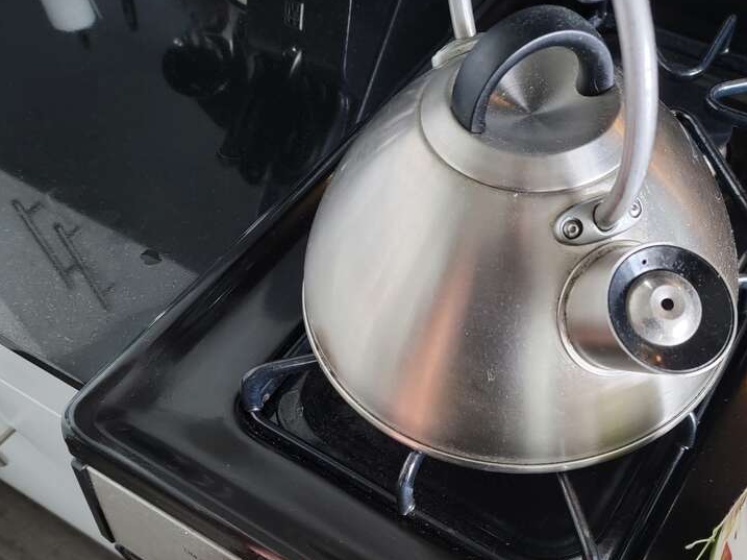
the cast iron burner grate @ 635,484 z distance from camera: 552 mm
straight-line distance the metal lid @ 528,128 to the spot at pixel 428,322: 86 mm
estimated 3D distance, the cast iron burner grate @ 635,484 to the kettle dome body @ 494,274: 146 mm
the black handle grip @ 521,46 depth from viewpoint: 426 mm
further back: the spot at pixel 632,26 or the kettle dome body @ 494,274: the kettle dome body @ 494,274
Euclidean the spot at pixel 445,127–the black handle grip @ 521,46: 50 mm
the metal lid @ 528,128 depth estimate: 457 mm
